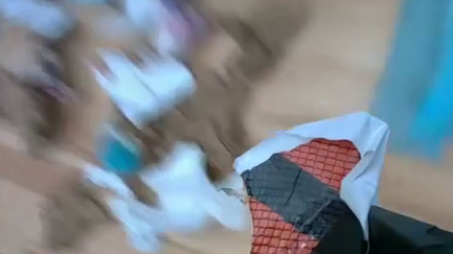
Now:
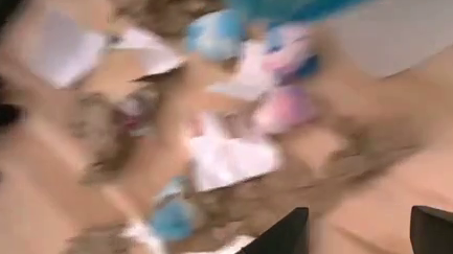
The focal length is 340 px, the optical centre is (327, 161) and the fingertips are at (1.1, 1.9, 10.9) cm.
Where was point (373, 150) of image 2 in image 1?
[265, 41]
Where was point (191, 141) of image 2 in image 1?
[106, 85]
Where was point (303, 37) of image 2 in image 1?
out of view
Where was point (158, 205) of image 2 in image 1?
[100, 147]
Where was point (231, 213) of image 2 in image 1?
[167, 134]
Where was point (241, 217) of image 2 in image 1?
[177, 136]
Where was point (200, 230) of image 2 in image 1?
[147, 157]
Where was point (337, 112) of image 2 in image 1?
[226, 15]
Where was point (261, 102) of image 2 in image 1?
[155, 30]
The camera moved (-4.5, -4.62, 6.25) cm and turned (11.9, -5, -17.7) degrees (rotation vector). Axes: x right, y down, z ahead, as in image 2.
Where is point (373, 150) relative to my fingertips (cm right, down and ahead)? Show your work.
Same point in image 1: (265, 41)
Lens distortion: small
With the camera's turn undone = (265, 41) rotated by (-11.9, 5, 17.7) degrees = (324, 108)
Shift in x = 324 - 373 = -49 px
Pixels from centre = 324 - 327 = -3 px
Depth = (focal length × move right - pixels from centre × move ahead) / shift = (340 × (-4.5) - (-3) × 6.25) / (-49) = (-1530 - (-18.75)) / (-49) = -1511.25 / (-49) = 30.8 cm
Right of the camera = (x - centre x) × depth / focal length = (373 - 327) × 30.8 / 340 = 4.2 cm
Down from the camera = (y - centre y) × depth / focal length = (150 - 161) × 30.8 / 340 = -1.0 cm
Offset = (right, down, depth) - fingertips = (4.2, -1.0, 30.8) - (1.1, 1.9, 10.9) = (3.1, -2.9, 19.9) cm
Is that point where the fingertips would close? no
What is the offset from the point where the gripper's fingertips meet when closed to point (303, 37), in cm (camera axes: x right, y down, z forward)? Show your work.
Same point in image 1: out of view, so can't triangulate
Depth by eye ≈ 30.3 cm
Right of the camera ≈ -2.1 cm
Down from the camera ≈ -11.2 cm
Offset = (right, down, depth) - fingertips = (-2.1, -11.2, 30.3) - (1.1, 1.9, 10.9) = (-3.2, -13.1, 19.4) cm
Is that point where the fingertips would close? no
